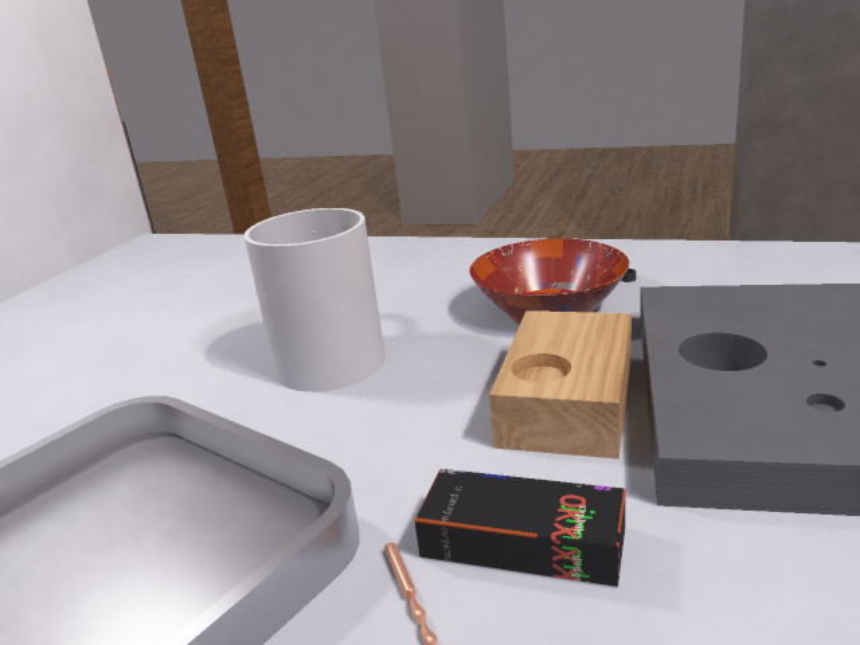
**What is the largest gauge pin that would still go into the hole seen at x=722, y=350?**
4.7 cm

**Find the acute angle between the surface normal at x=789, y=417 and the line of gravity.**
0°

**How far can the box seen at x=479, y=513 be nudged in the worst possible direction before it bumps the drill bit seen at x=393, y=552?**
0.8 cm

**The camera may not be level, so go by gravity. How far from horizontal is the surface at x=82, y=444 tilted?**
90°

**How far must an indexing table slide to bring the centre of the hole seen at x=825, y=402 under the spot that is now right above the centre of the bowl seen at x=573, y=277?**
22.7 cm

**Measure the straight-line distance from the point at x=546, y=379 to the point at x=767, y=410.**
11.4 cm

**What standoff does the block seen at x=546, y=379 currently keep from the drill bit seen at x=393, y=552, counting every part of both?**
8.9 cm

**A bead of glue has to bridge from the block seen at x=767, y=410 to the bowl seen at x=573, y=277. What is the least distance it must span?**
1.4 cm

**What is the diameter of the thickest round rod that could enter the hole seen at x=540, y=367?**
3.3 cm

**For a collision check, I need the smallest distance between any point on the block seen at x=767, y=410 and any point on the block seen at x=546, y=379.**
0.8 cm

